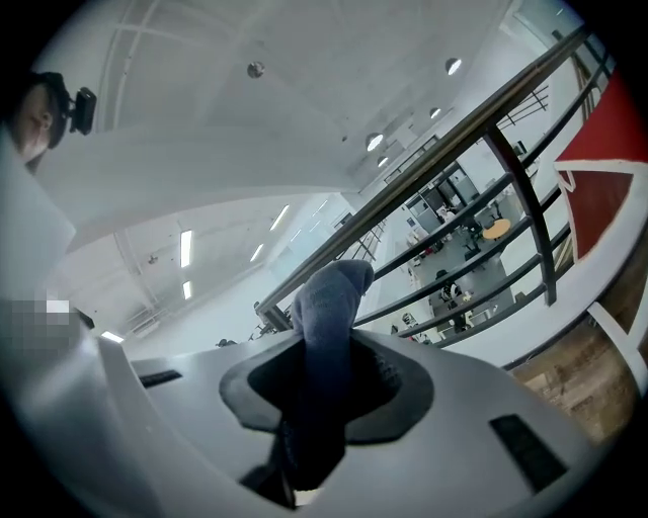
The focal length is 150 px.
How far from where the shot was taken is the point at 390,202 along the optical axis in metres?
0.543

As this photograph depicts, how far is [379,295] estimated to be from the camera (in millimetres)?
2019

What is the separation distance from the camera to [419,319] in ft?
11.120

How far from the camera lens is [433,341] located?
11.166 ft
